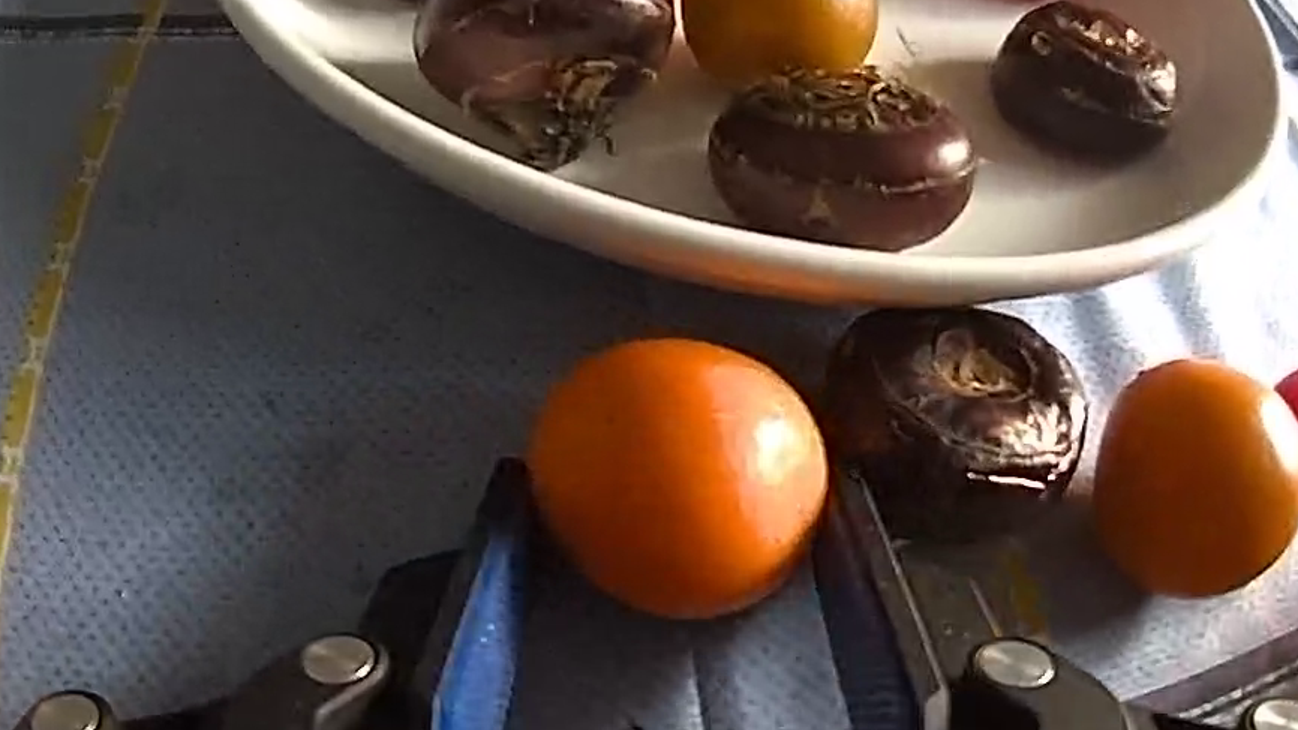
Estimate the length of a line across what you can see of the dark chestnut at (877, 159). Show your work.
True size ≈ 4.2 cm
Edge pixels: (711, 132), (974, 175)
Size in the image = √((974 − 711)² + (175 − 132)²) = 266 px
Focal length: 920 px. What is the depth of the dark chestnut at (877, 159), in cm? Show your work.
Distance = focal length × true size ÷ size in the image = 920 × 4.2 ÷ 266 = 14.5 cm
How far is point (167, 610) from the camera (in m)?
0.11
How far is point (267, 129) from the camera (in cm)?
16.6
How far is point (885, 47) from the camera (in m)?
0.20
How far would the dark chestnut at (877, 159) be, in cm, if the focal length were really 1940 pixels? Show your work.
Distance = focal length × true size ÷ size in the image = 1940 × 4.2 ÷ 266 = 30.6 cm
